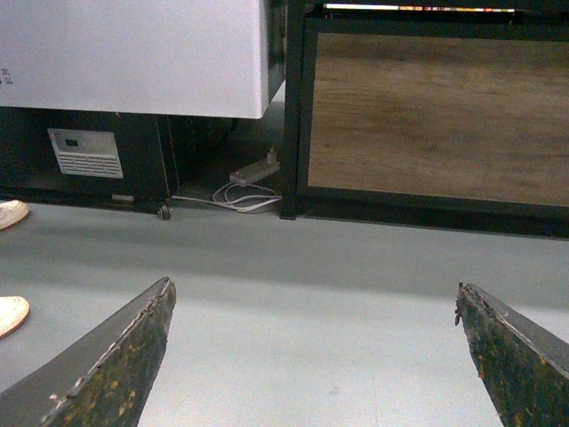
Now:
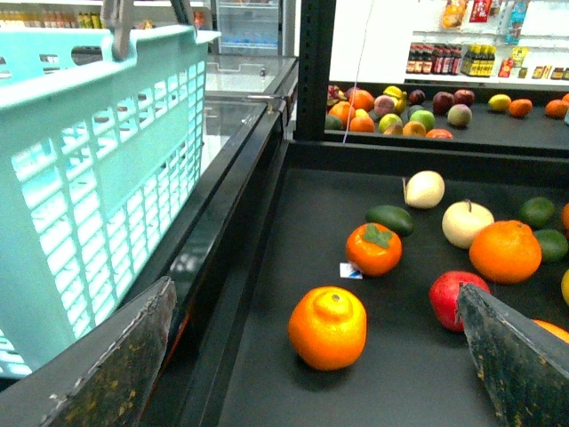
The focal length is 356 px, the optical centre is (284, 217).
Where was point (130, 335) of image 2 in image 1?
on the gripper
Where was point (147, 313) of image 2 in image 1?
on the gripper
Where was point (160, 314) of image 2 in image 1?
on the gripper
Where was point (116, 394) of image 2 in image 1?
on the gripper
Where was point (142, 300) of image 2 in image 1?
on the gripper
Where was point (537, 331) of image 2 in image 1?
on the gripper
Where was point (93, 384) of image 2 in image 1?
on the gripper
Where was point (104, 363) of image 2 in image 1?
on the gripper
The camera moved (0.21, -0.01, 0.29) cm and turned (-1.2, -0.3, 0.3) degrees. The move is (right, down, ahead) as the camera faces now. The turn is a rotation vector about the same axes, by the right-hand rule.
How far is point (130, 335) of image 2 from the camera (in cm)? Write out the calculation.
In image 1: it moves with the camera, so can't triangulate
Depth by eye: about 7.5 cm
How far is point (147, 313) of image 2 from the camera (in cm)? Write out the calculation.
In image 1: it moves with the camera, so can't triangulate
Depth by eye: about 8.2 cm
